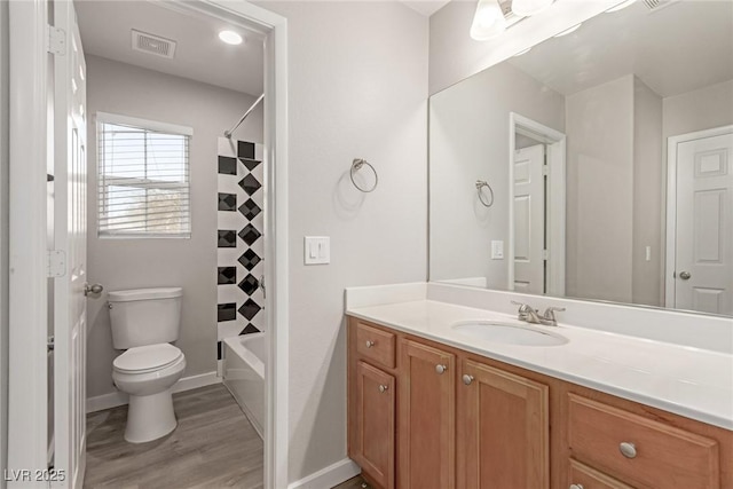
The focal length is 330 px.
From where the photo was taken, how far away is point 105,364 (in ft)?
7.82

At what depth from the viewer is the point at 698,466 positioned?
0.66m

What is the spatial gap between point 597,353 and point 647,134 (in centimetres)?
81

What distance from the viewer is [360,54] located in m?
1.73

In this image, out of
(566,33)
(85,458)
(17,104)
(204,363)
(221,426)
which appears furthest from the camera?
(204,363)

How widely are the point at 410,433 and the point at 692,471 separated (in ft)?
2.84

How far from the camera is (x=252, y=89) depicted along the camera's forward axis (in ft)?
9.65

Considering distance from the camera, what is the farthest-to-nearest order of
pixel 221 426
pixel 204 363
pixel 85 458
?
pixel 204 363 → pixel 221 426 → pixel 85 458

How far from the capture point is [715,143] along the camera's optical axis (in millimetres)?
1052

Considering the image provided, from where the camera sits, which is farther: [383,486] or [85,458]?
[85,458]

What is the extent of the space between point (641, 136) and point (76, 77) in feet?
7.24

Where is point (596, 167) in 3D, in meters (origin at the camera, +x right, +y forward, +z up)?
(0.92, 1.33, 0.31)

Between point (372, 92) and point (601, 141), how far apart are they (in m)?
1.09

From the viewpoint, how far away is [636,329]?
1181 mm

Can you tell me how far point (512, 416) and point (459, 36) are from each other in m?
1.86

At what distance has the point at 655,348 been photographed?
1063mm

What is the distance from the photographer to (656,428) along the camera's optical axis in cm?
71

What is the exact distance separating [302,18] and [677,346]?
6.39ft

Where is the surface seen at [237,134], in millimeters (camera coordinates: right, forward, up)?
(-1155, 2984, 985)

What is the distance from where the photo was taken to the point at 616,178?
1.27m

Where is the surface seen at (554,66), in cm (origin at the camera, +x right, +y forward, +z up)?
(84, 148, 79)

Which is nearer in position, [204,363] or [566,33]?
[566,33]

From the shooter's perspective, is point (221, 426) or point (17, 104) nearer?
point (17, 104)
